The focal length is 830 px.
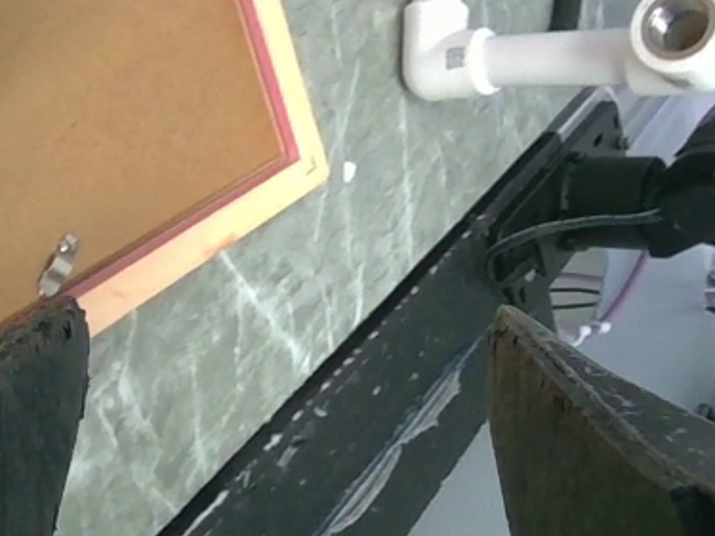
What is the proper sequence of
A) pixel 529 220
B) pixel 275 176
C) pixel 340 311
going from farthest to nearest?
pixel 529 220
pixel 340 311
pixel 275 176

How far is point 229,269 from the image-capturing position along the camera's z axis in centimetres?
35.3

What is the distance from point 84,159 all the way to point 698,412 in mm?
725

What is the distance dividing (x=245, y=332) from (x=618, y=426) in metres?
0.281

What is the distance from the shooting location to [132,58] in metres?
0.299

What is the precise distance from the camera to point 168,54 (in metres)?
0.310

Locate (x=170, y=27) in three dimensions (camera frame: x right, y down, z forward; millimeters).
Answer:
(-72, -92, 308)

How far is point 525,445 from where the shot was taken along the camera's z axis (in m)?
0.121

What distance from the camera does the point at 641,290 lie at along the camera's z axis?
2.300 ft

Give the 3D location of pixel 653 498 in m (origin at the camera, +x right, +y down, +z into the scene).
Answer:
(0.027, 0.021, 0.077)

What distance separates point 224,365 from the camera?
13.95 inches

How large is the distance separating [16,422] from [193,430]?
236mm

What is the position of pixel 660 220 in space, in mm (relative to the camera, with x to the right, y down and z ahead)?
(181, -29, 500)

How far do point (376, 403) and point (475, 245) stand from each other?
12.3 cm

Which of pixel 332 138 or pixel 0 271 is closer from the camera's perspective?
pixel 0 271

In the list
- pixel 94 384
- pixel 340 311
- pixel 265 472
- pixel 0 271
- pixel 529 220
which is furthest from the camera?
pixel 529 220

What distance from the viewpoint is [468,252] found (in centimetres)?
49.5

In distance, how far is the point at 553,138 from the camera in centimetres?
57.0

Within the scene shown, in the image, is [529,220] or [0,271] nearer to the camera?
[0,271]

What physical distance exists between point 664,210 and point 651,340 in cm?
26.3

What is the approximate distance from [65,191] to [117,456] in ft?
0.341

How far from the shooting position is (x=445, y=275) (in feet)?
1.568

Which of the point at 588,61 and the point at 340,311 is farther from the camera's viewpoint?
the point at 340,311
